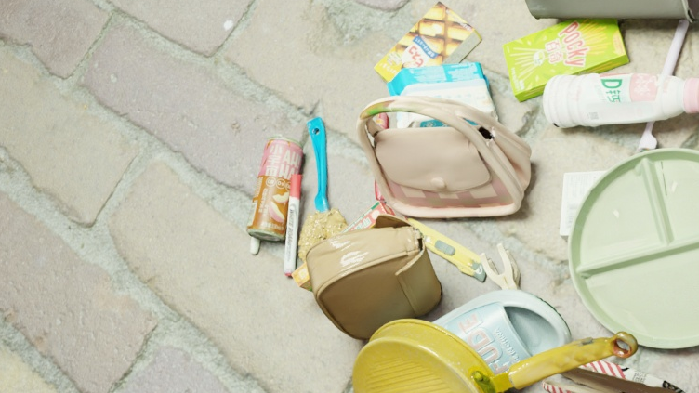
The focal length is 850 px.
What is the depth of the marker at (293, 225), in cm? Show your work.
Edge pixels: (296, 174), (288, 277)
True size across the line of sight ~ 14.8 cm
Size in pixels = sqrt((296 - 288)**2 + (277 - 174)**2) = 103 px
Depth = focal length * true size / size in pixels = 850 * 14.8 / 103 = 122.1 cm
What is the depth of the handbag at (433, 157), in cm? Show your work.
Edge pixels: (365, 154), (531, 154)
True size across the line of sight ~ 20.4 cm
Size in pixels = 531 - 365 = 166 px
Depth = focal length * true size / size in pixels = 850 * 20.4 / 166 = 104.5 cm
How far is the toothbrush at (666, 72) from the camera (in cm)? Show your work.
Edge pixels: (687, 20), (646, 150)
True size across the line of sight ~ 17.1 cm
Size in pixels = sqrt((687 - 646)**2 + (150 - 20)**2) = 136 px
Depth = focal length * true size / size in pixels = 850 * 17.1 / 136 = 106.9 cm
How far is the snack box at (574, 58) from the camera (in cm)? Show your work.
Edge pixels: (508, 74), (621, 32)
True size across the line of sight ~ 16.0 cm
Size in pixels = sqrt((621 - 508)**2 + (74 - 32)**2) = 121 px
Depth = focal length * true size / size in pixels = 850 * 16.0 / 121 = 112.4 cm
